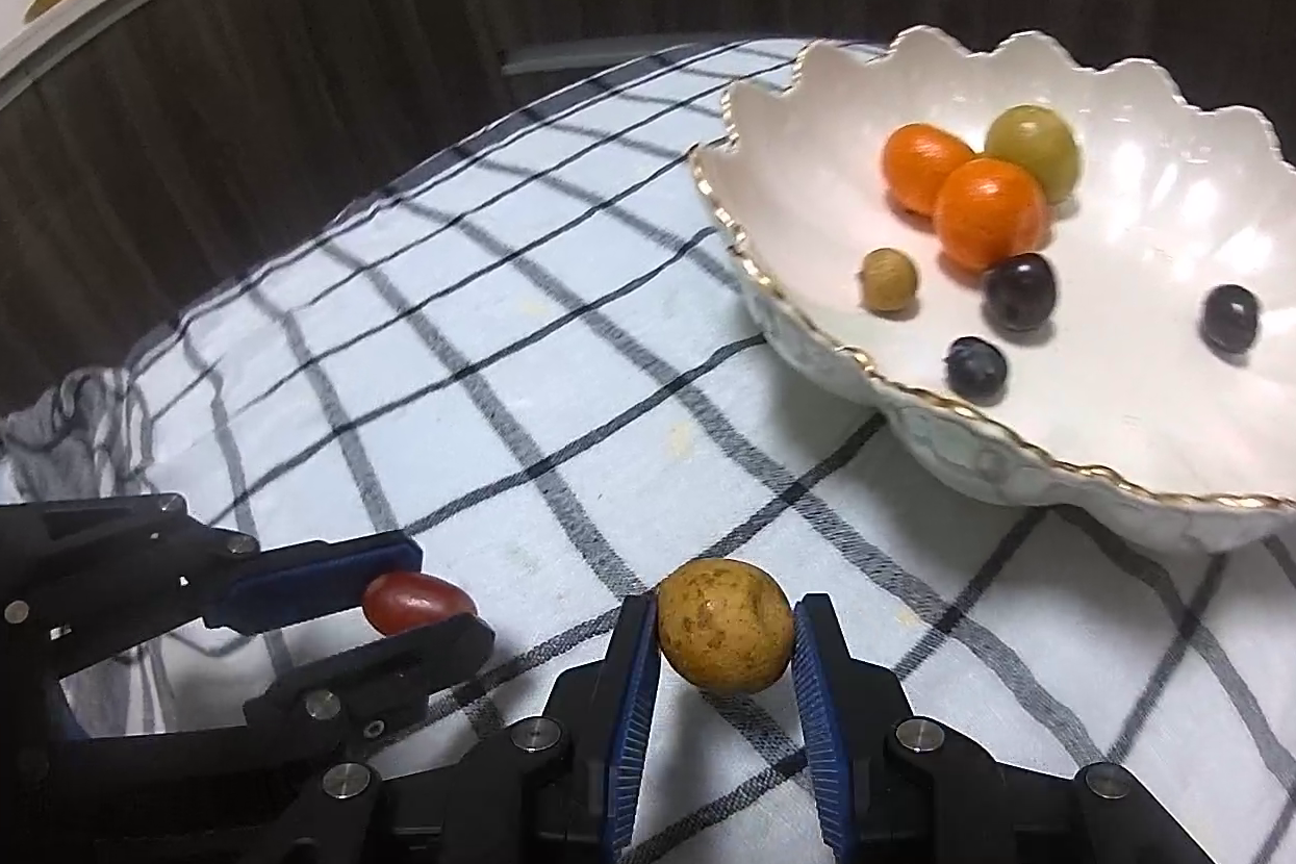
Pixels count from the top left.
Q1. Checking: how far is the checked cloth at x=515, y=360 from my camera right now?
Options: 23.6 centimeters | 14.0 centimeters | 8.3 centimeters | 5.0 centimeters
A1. 23.6 centimeters

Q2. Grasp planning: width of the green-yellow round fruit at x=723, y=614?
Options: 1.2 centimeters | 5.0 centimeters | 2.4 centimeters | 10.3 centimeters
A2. 2.4 centimeters

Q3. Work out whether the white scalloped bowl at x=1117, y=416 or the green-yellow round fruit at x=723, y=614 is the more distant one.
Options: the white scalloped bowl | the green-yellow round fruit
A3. the white scalloped bowl

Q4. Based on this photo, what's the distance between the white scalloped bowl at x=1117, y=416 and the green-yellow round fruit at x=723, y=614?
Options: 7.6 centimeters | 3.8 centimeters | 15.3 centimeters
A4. 15.3 centimeters

